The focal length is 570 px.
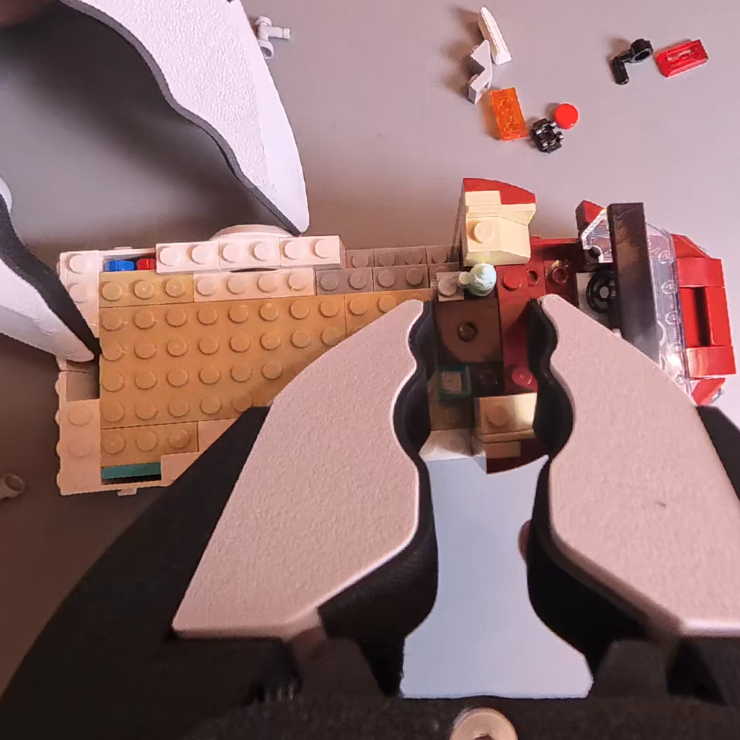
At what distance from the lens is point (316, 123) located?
18.9 centimetres

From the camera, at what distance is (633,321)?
0.402 feet

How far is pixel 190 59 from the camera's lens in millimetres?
136

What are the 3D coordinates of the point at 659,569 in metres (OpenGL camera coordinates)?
(0.035, -0.024, -0.064)

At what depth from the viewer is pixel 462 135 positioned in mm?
184

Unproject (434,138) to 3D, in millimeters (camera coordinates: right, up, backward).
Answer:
(23, 77, -185)

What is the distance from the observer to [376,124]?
18.7 cm

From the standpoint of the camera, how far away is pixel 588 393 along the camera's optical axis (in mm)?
92

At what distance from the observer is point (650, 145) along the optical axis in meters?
0.177

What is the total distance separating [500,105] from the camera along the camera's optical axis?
0.179 metres

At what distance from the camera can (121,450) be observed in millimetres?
167

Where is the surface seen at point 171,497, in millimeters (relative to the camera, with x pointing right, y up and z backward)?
(-25, -17, -87)
